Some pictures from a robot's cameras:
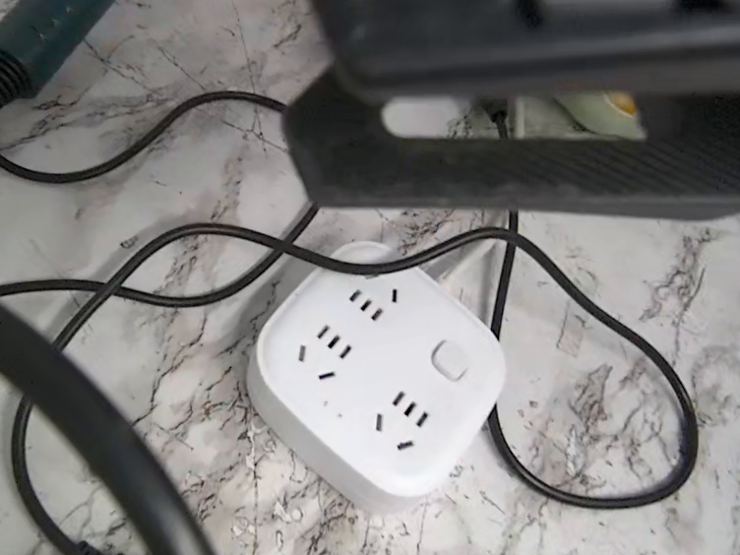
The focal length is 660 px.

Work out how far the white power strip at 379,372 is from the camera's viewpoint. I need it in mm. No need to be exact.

279

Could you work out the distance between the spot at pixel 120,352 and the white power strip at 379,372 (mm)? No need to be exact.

112

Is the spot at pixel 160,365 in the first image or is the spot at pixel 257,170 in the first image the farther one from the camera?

spot at pixel 257,170 in the first image

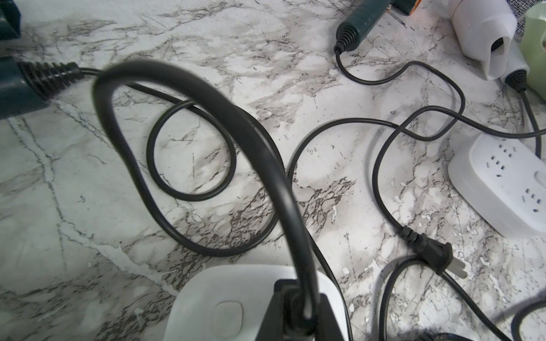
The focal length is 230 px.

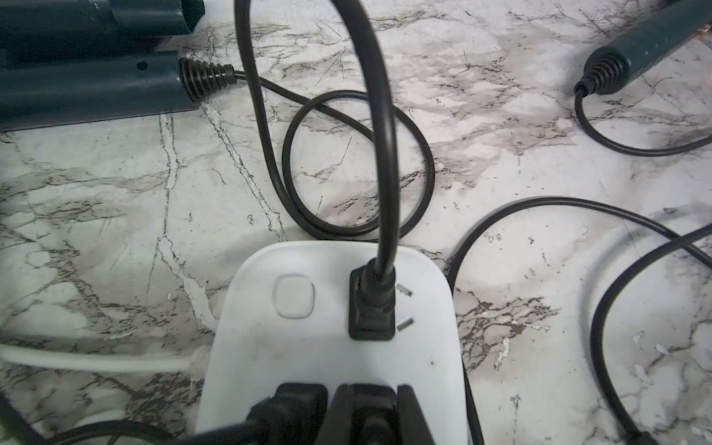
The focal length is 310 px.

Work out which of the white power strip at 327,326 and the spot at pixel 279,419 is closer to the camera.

spot at pixel 279,419

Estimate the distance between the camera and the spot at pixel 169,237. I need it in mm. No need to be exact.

161

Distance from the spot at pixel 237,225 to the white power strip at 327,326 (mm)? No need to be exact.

86

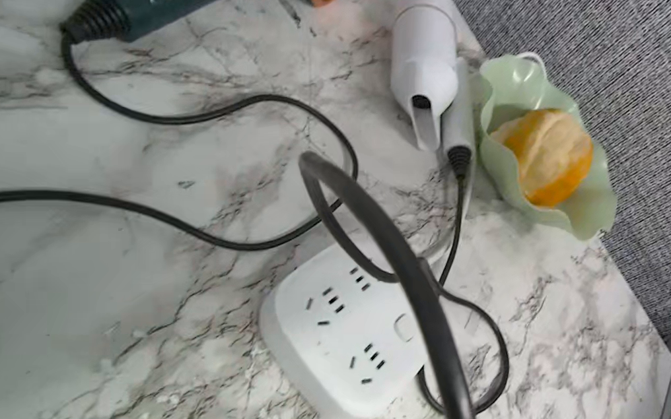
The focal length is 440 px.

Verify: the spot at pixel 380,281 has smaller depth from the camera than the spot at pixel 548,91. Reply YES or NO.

YES.

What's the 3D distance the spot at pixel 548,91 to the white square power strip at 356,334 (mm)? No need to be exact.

407

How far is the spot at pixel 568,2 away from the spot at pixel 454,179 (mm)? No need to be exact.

325

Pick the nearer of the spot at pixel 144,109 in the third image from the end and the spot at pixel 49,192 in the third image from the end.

spot at pixel 49,192 in the third image from the end

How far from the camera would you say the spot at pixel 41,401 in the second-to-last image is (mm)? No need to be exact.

129

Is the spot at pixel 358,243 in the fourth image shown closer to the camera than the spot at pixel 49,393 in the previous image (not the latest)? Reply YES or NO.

NO.

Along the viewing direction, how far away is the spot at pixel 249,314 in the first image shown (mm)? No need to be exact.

305

